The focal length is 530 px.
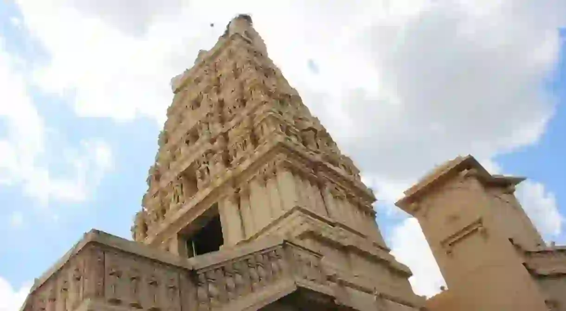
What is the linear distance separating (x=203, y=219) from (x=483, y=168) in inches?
313

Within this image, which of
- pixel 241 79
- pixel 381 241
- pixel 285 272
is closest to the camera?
pixel 285 272

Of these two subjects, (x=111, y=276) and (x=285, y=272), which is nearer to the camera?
(x=111, y=276)

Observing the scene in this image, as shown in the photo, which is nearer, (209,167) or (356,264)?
(356,264)

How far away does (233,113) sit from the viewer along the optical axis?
17344mm

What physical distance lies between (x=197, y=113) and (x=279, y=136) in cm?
637

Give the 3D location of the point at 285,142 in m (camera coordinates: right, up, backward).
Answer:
(0.07, 0.34, -13.86)

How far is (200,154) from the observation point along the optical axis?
1664 cm

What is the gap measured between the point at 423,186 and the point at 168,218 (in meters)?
7.49

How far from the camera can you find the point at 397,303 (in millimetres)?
12281

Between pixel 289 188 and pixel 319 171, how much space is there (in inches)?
82.6

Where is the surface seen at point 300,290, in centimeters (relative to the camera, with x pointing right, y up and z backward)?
(28, -215, -847)

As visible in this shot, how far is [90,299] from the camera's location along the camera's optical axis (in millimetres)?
6348

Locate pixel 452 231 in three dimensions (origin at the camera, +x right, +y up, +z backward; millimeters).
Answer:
(4512, -2012, -14180)

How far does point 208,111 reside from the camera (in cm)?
1856

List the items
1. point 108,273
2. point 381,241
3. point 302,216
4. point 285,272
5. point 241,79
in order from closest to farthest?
point 108,273, point 285,272, point 302,216, point 381,241, point 241,79

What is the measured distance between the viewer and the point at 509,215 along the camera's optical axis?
46.6 ft

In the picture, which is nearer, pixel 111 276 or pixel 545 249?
pixel 111 276

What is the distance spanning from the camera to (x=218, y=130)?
1708 centimetres

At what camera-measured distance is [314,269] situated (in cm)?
962

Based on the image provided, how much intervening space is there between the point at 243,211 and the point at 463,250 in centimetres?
574

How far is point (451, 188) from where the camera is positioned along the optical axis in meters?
14.8

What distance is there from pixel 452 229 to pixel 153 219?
9007 millimetres
